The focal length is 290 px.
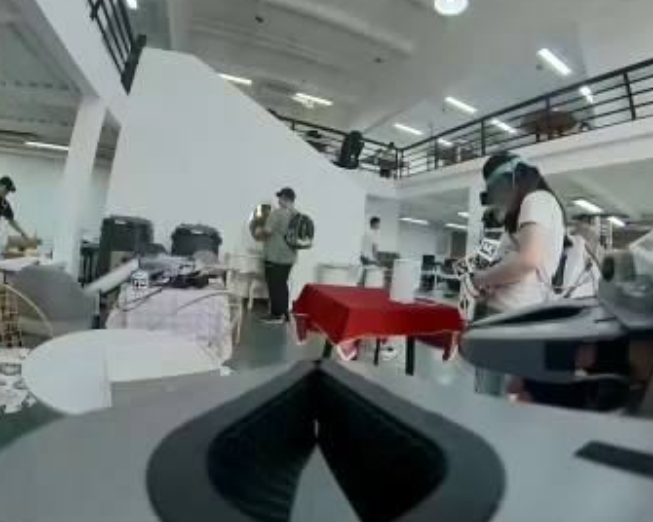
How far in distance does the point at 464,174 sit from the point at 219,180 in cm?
427.0

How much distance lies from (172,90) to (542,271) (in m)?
4.689

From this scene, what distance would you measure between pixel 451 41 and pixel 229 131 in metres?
5.302

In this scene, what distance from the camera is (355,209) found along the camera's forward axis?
4.838m

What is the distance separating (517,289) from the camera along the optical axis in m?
0.997

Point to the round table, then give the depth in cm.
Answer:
(115, 361), 54.6 cm

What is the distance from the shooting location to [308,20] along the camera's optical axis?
204.41 inches

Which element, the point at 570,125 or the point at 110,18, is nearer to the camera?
the point at 110,18

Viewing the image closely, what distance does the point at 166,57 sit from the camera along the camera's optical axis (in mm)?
3418

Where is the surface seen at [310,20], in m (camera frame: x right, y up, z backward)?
(-0.316, 5.262, -5.191)

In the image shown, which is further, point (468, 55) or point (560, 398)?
point (468, 55)

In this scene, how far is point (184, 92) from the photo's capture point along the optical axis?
3.585 m

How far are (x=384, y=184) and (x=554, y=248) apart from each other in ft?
19.519

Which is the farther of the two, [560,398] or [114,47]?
[114,47]

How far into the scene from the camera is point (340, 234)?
15.586ft

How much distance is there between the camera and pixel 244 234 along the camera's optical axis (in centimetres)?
409.6

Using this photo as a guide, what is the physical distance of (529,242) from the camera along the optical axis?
3.010ft

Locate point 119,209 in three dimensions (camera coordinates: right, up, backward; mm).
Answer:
(-2779, 632, -3422)
